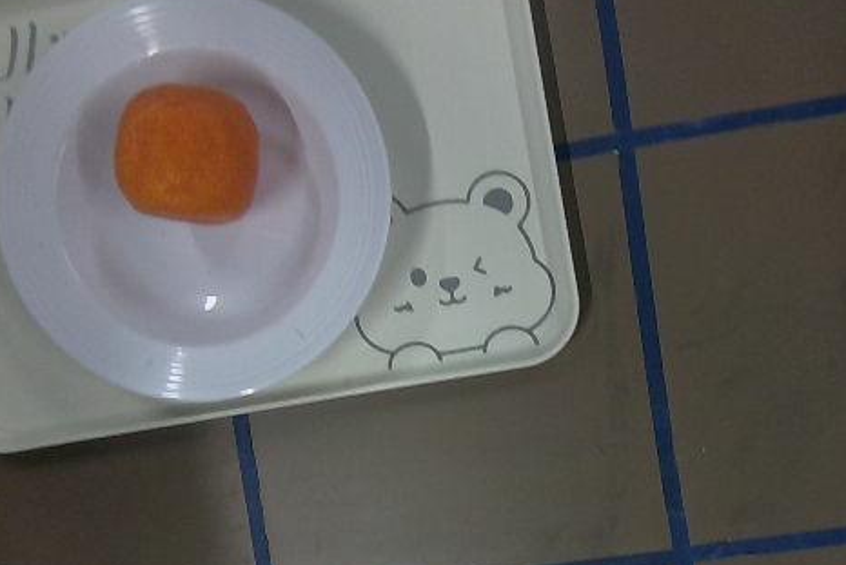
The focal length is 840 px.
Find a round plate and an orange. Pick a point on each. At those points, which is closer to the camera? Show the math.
Round plate: pixel (191, 313), depth ~ 49.1 cm
Orange: pixel (187, 140), depth ~ 42.9 cm
Comparison: 42.9 < 49.1
Closer: orange
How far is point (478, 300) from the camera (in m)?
0.476
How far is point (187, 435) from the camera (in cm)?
49.8
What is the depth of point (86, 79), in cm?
46.9
